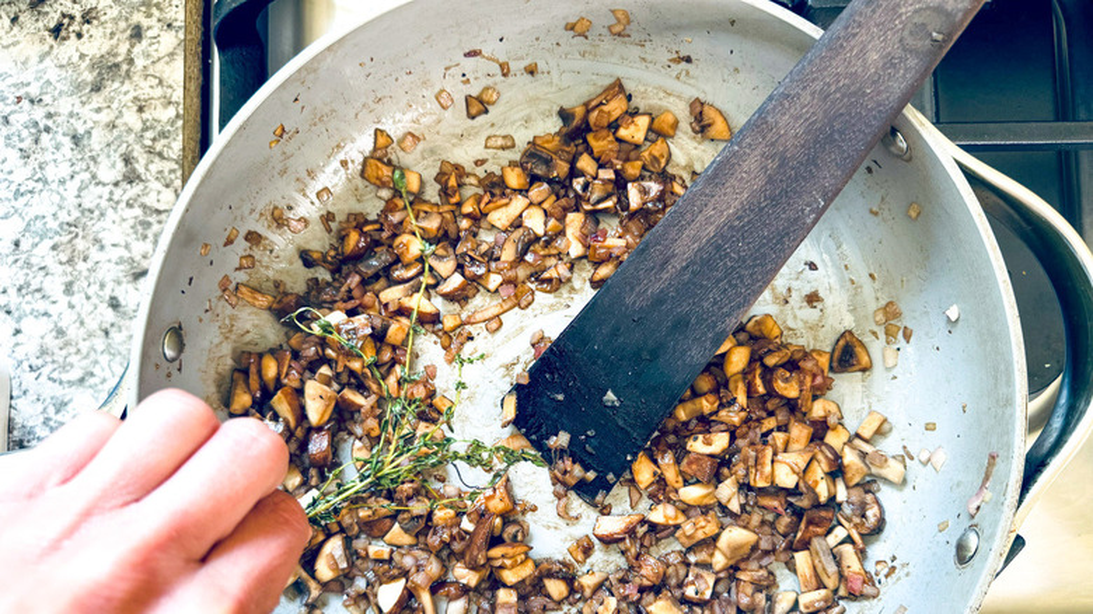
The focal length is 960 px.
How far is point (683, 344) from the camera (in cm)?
27.9
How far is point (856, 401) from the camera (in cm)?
32.5
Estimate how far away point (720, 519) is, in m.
0.316
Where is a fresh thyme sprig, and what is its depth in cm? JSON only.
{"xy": [402, 421], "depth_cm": 30.6}
